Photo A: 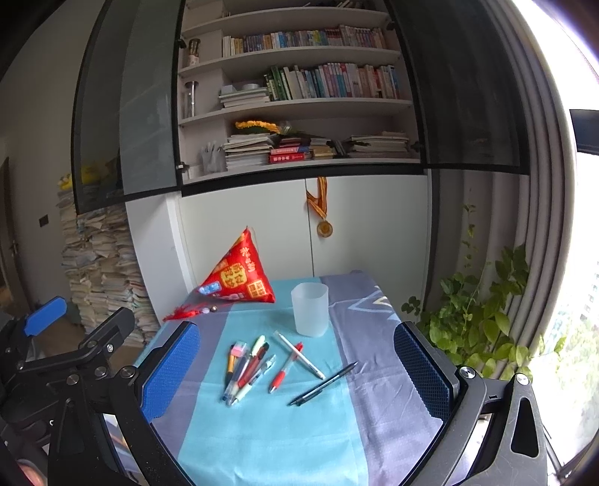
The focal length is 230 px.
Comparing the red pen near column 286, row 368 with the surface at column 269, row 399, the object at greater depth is the red pen near column 286, row 368.
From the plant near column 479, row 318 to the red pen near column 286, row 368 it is 586mm.
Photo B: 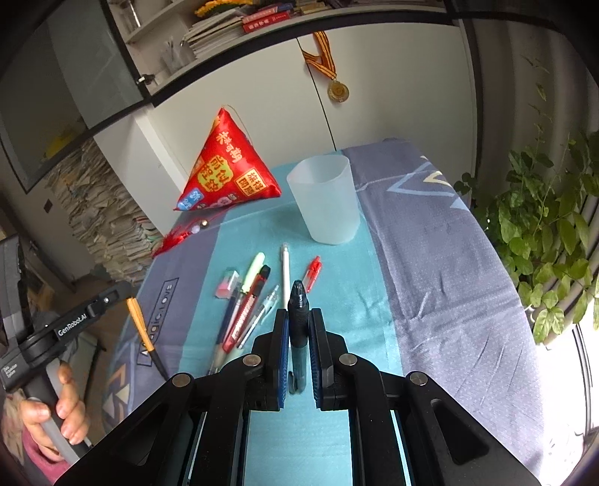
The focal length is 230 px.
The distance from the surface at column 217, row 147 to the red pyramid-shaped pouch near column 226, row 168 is 45mm.
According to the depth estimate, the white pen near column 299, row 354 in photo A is 395mm from the camera.
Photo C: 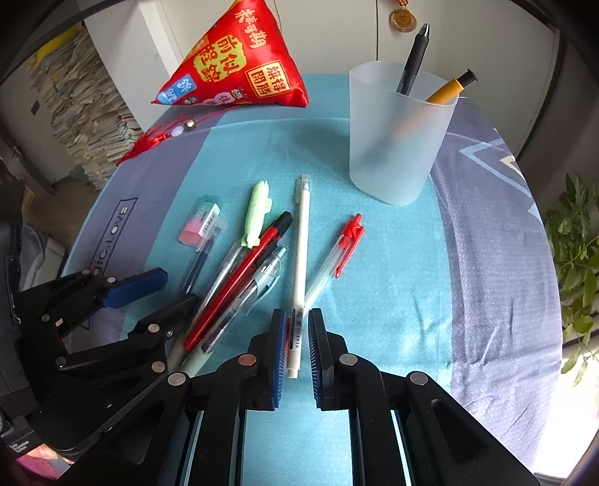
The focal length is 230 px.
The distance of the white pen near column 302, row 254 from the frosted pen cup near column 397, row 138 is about 98mm.
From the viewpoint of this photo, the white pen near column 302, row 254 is 155mm away.
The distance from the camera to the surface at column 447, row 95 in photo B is 479mm.
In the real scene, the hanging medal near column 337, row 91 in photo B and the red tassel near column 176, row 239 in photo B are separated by 572mm, point to point.
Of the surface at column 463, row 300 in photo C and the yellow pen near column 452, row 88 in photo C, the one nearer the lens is the yellow pen near column 452, row 88 in photo C.
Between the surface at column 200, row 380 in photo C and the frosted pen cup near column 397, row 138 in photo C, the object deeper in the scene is the frosted pen cup near column 397, row 138 in photo C.
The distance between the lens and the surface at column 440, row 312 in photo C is 130mm.
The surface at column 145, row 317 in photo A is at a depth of 1053mm.
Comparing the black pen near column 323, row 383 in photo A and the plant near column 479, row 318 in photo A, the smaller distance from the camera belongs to the black pen.
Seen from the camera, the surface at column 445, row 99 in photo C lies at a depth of 98mm.
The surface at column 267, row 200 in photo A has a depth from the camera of 855mm.
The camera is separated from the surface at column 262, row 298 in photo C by 152mm.
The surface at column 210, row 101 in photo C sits 245mm from the camera.
